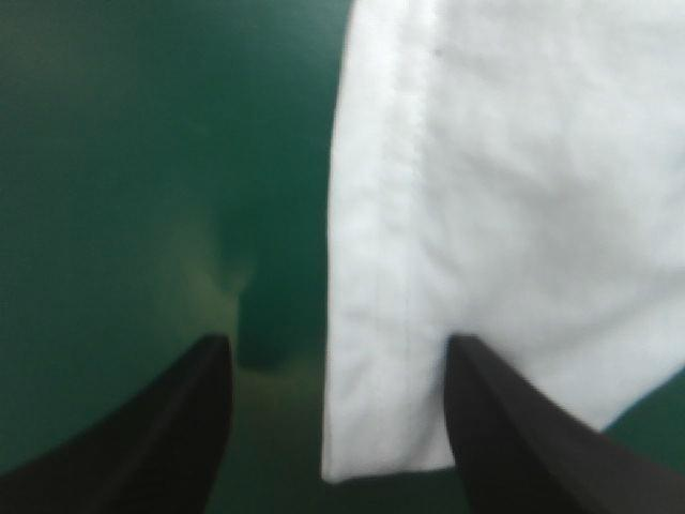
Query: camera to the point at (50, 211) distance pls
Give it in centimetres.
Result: ~12.9 centimetres
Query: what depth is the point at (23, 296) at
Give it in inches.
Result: ~5.4 inches
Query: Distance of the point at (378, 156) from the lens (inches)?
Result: ~4.5 inches
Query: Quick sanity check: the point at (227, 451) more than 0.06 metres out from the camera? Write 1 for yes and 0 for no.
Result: 1
